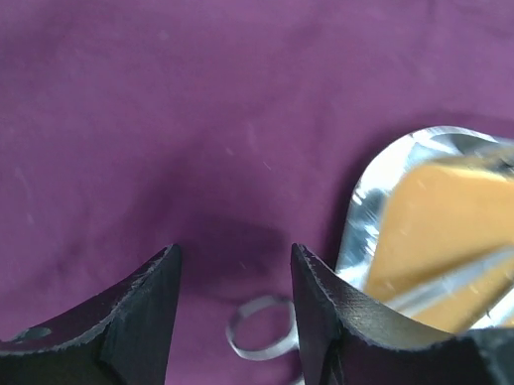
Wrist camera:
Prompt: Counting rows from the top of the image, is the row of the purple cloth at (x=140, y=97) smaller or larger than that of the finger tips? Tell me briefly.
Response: The row number is smaller for the purple cloth at (x=140, y=97).

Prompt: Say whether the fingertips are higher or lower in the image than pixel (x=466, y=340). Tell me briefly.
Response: The fingertips are higher in the image.

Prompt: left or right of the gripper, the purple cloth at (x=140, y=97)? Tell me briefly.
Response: Left, no doubt.

